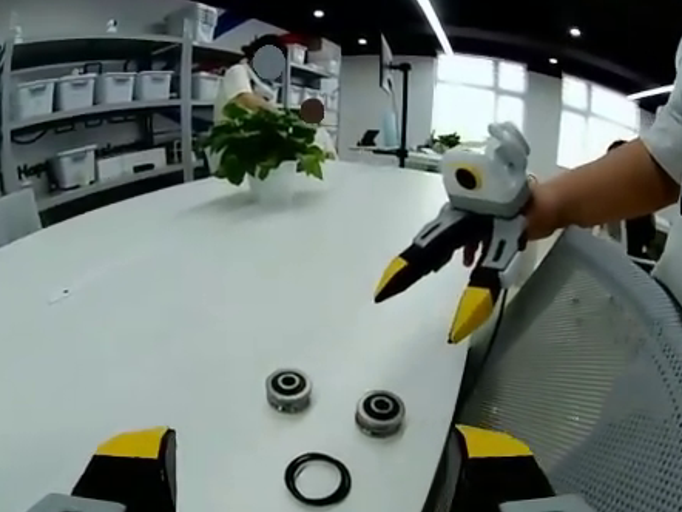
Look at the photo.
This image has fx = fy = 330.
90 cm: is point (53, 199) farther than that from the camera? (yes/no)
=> Yes
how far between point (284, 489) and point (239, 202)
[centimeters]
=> Best guess: 87.4 cm.
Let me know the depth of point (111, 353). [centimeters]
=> Approximately 30.0 cm.
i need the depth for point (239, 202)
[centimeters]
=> Close to 95.3 cm.
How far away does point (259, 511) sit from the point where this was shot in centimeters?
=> Somewhere near 17.0 cm.
